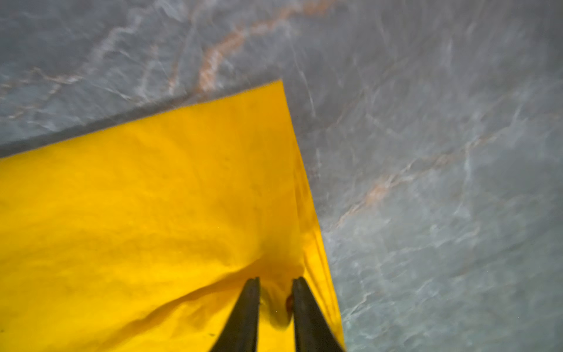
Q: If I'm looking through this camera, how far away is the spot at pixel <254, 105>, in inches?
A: Roughly 4 inches.
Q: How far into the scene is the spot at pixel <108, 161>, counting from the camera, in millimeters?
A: Roughly 94 millimeters.
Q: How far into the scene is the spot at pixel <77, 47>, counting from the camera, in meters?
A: Roughly 0.09 meters.
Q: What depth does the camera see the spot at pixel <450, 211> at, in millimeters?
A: Roughly 133 millimeters.
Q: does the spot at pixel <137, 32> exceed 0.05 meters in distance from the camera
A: Yes.
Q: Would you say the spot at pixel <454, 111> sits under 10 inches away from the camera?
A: Yes.
